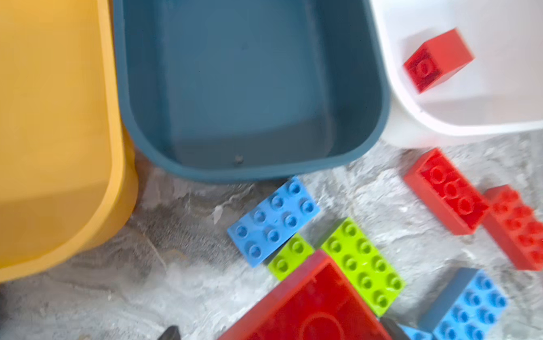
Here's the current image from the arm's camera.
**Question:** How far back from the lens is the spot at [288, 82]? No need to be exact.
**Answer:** ~24 centimetres

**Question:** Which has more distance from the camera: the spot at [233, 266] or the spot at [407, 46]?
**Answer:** The spot at [407, 46]

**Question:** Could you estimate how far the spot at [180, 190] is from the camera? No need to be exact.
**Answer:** ~21 centimetres

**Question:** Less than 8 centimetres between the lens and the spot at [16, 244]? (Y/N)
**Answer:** N

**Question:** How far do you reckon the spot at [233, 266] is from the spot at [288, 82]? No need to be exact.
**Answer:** ~15 centimetres

